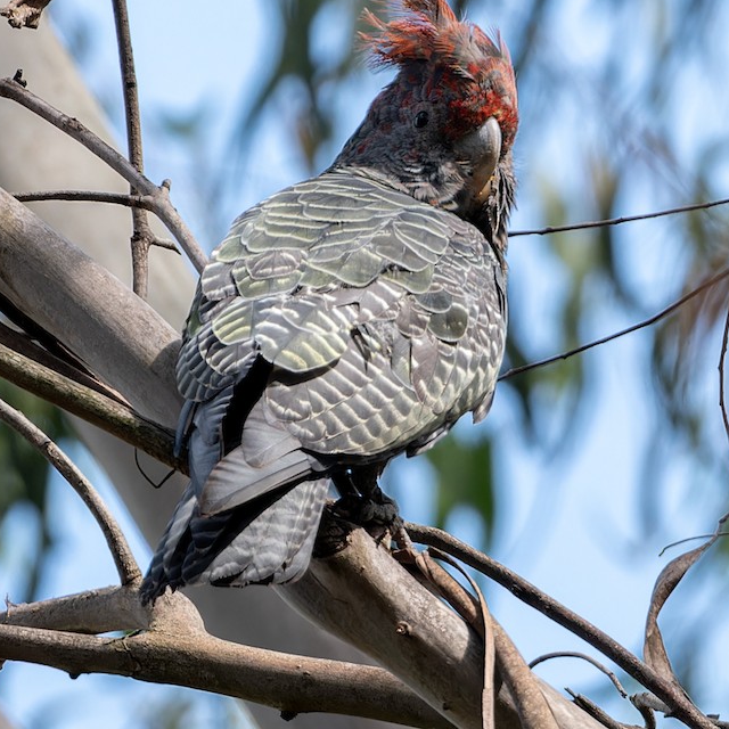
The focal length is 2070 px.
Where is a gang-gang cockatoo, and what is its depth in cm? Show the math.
Pixel: (350, 305)
Endpoints: (213, 579), (481, 32)
Apparent span = √((481 - 213)² + (579 - 32)²) = 609 px
Real span ≈ 27.0 cm
Distance = focal length · real span / apparent span = 2070 · 27.0 / 609 = 91.8 cm
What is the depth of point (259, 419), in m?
0.812
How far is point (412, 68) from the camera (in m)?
1.130
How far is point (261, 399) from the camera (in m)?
0.826
